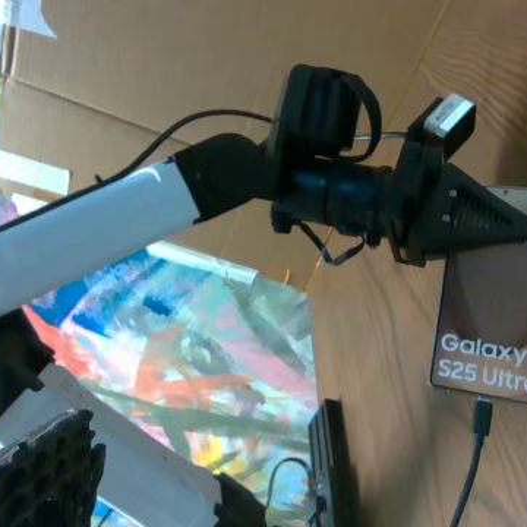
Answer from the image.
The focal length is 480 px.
<question>Along the approach vector, what's the offset from the TCP to the phone in meters? No need to be exact.</question>
<answer>0.22 m</answer>
<question>From the wrist camera view, is the phone on the gripper's left side?</question>
<answer>No</answer>
